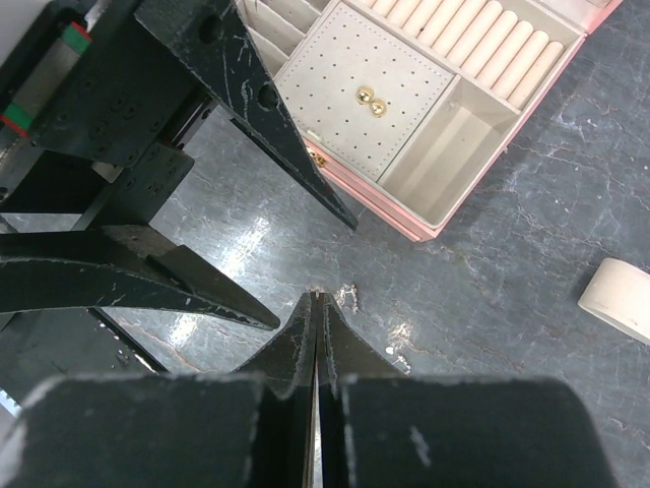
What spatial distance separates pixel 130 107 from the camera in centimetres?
11.9

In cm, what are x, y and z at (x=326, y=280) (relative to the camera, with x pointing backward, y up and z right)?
(-36.0, -3.2, 0.3)

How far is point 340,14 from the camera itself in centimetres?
29.0

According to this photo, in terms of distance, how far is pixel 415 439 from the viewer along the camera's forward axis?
31mm

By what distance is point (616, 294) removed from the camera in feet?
0.995

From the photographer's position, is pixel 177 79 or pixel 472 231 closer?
pixel 177 79

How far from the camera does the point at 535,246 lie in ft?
1.121

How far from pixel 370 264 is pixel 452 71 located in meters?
0.168

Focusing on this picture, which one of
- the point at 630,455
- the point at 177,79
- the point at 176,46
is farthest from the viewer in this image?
the point at 630,455

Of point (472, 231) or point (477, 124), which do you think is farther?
point (472, 231)

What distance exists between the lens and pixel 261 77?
0.410ft

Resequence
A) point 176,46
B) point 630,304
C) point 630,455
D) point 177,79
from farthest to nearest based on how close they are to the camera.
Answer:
1. point 630,455
2. point 630,304
3. point 177,79
4. point 176,46

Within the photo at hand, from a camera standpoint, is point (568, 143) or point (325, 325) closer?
point (325, 325)

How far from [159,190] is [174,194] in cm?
21.5

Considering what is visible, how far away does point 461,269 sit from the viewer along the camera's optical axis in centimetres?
34.8

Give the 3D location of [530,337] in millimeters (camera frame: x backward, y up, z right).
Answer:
(-339, -79, 178)

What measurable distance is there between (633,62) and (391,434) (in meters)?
0.438

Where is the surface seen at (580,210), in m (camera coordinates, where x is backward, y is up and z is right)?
(-0.339, 0.029, 0.221)

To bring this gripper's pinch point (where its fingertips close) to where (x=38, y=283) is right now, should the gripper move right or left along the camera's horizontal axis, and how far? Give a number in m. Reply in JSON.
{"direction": "left", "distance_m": 0.079}

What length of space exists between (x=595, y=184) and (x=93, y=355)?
0.483m

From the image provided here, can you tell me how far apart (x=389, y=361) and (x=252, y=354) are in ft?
0.408

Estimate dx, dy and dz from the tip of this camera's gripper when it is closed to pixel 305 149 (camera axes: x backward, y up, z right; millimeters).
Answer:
(-3, 57, -5)

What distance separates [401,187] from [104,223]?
0.722ft

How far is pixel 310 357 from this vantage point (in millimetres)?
88

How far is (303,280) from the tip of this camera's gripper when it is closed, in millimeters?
214

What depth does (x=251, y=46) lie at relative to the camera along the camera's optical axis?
0.116 meters

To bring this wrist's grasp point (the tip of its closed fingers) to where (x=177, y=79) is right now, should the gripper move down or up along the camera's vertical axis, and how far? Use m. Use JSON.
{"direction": "up", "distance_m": 0.075}
